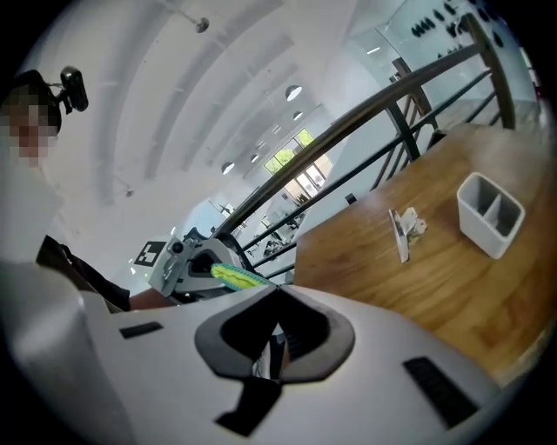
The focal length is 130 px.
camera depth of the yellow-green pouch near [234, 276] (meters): 0.12
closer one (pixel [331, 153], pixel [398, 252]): pixel [398, 252]
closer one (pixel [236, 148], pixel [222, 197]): pixel [236, 148]
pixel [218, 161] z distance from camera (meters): 5.69
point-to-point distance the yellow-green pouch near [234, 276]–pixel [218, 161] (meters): 6.85
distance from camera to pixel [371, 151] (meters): 1.62
